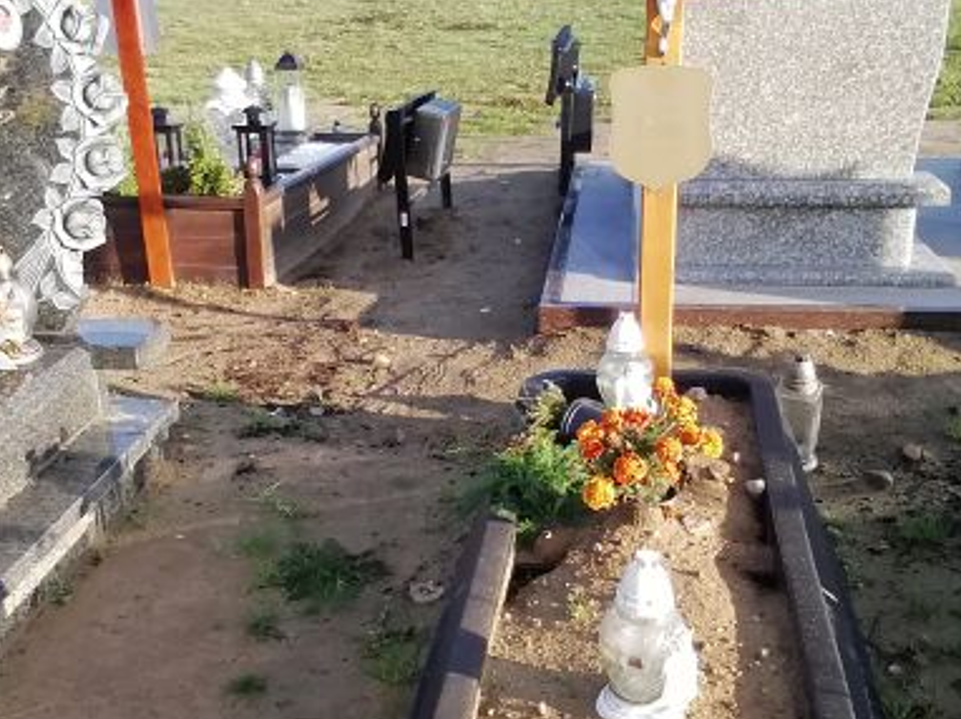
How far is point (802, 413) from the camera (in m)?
3.464
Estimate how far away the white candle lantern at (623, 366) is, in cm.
326.7
